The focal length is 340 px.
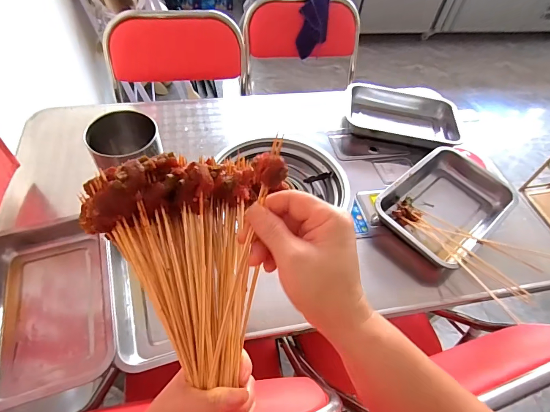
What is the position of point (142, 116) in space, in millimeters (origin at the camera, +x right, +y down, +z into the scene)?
(-255, -171, 656)

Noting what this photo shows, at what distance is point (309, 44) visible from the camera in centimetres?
118.4

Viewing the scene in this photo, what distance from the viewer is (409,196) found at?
2.675 feet

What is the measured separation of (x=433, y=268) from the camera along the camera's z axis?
71.0 centimetres

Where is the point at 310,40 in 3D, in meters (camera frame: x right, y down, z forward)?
(0.120, -0.559, 1.175)

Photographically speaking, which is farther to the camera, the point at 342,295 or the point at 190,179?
the point at 190,179

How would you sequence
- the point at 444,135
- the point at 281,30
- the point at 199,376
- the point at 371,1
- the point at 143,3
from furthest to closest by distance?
the point at 371,1, the point at 143,3, the point at 281,30, the point at 444,135, the point at 199,376

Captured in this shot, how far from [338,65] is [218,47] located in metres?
1.393

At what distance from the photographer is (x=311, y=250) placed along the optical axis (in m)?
0.230

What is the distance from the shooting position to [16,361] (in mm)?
528

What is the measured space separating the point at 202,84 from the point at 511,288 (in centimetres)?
198.5

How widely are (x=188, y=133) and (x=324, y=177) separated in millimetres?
373

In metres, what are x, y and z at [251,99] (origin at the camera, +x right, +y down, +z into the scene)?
(-0.072, -0.321, 1.039)

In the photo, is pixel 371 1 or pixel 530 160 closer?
pixel 530 160

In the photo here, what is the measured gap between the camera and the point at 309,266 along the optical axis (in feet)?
0.742

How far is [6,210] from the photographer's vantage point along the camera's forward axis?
2.367ft

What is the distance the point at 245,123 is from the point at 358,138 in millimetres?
317

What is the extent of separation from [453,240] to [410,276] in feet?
0.392

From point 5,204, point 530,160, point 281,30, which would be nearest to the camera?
point 5,204

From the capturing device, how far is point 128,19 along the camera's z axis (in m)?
0.961

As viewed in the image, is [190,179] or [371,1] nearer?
[190,179]

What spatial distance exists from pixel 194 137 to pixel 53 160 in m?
0.356

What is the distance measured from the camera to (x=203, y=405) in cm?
27.2
